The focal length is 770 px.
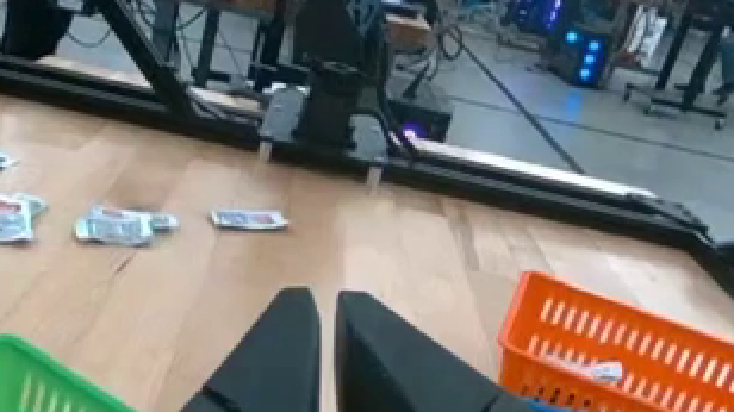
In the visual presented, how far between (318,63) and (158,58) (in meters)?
0.184

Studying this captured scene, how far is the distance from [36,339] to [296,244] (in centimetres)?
24.8

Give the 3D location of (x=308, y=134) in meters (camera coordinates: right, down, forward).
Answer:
(-0.061, -0.072, 0.791)

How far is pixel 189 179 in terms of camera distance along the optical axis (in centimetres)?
68.9

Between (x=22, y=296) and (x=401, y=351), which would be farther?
(x=22, y=296)

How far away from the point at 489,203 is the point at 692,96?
3906 millimetres

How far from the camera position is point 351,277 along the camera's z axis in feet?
1.927

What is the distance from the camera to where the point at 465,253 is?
26.97 inches

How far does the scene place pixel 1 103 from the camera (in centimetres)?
75.5

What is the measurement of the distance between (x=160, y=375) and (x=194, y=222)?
209mm

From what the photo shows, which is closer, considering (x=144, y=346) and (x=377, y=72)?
(x=144, y=346)

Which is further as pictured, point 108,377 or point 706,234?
point 706,234

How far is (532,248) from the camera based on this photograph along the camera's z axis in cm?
73.7

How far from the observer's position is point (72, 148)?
0.690 metres

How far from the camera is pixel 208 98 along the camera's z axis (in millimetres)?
853

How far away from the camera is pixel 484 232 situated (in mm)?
746

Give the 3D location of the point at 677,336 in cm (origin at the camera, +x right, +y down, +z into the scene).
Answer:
(18.1, 7.8, 49.8)

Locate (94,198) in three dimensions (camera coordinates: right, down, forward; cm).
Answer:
(-21.9, -0.6, 60.1)

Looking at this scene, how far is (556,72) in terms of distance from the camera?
4414mm

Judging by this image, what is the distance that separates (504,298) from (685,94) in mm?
4122

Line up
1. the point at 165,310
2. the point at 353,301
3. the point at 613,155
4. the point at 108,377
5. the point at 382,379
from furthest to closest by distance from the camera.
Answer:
1. the point at 613,155
2. the point at 165,310
3. the point at 108,377
4. the point at 353,301
5. the point at 382,379

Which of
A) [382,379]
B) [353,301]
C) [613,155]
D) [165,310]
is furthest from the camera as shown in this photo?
[613,155]

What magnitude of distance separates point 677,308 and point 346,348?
2.127 ft
